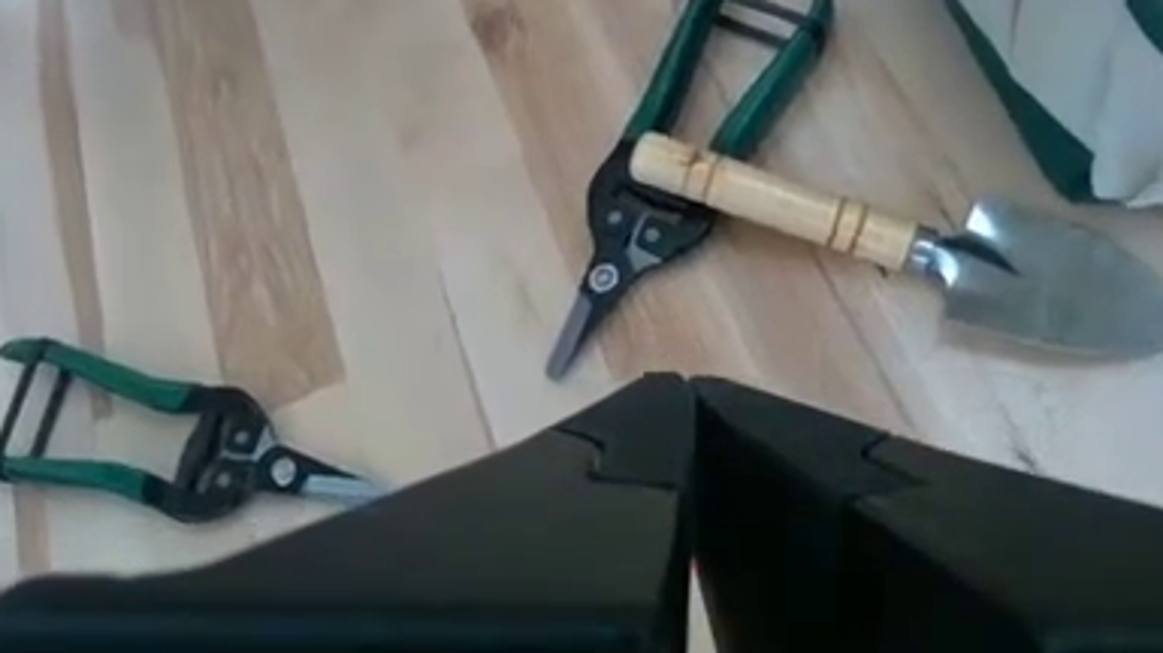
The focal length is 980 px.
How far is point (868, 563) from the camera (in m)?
0.061
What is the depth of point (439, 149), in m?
0.377
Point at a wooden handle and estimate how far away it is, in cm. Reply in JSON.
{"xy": [826, 219], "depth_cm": 30.7}
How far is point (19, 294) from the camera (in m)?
0.395
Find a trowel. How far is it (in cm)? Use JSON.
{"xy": [1049, 288], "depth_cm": 29.8}
